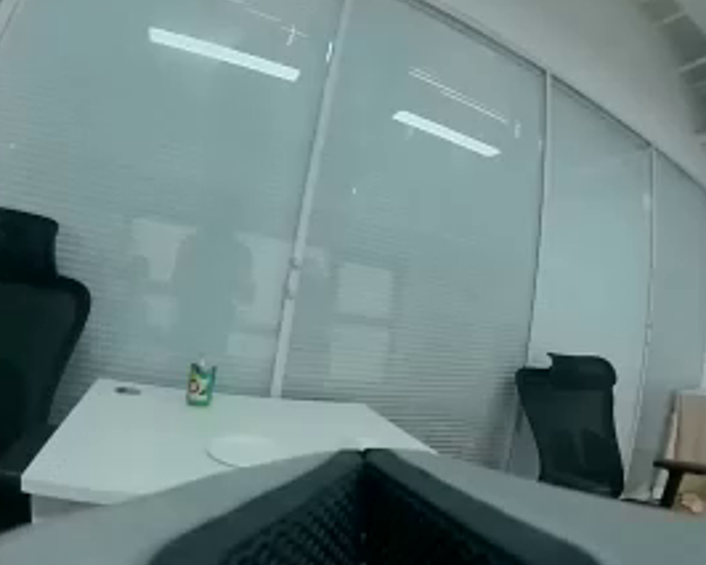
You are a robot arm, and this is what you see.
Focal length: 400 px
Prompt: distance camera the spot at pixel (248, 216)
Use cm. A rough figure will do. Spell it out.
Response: One hundred twenty-one centimetres.

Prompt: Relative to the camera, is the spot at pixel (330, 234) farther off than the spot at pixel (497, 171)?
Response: No.

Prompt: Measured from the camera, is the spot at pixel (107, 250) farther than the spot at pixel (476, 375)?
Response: No.

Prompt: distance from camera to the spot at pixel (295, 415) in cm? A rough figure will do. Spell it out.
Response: One hundred five centimetres.

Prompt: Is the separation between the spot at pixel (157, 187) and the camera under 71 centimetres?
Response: No.

